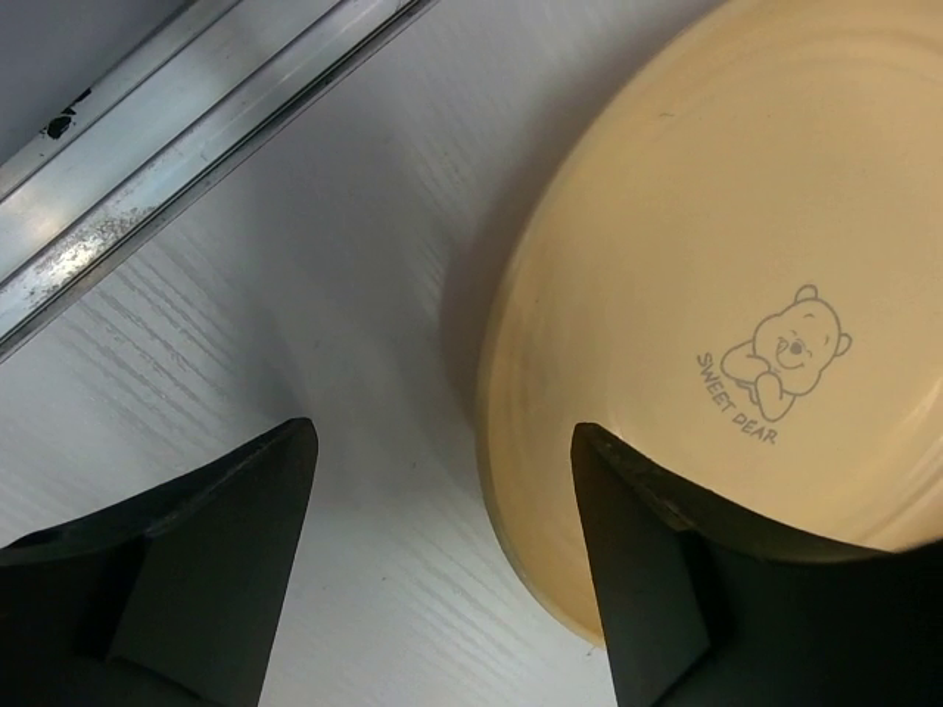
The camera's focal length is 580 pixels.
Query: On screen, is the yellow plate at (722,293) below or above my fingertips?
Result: Above.
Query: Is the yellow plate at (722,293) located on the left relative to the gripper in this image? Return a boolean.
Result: False
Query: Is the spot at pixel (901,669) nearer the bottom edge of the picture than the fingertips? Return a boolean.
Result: True.
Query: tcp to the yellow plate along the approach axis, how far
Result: Approximately 1.4 inches.
